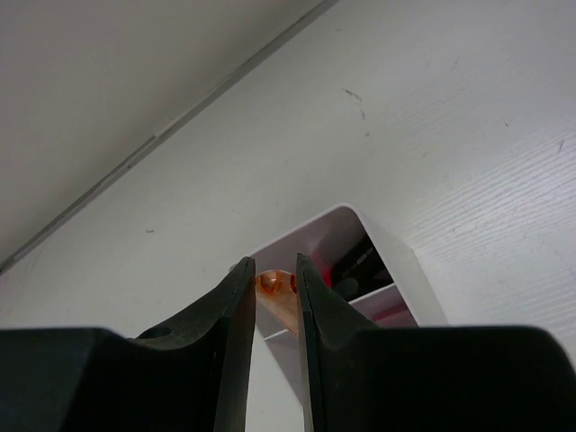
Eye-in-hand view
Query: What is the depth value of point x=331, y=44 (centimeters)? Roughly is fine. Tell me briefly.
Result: In camera coordinates, point x=331, y=44 has a depth of 39cm.
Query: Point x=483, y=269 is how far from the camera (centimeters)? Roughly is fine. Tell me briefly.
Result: The estimated depth of point x=483, y=269 from the camera is 27cm.
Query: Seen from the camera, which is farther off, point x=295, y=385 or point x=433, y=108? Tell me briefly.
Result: Of point x=295, y=385 and point x=433, y=108, the one with the larger depth is point x=433, y=108.
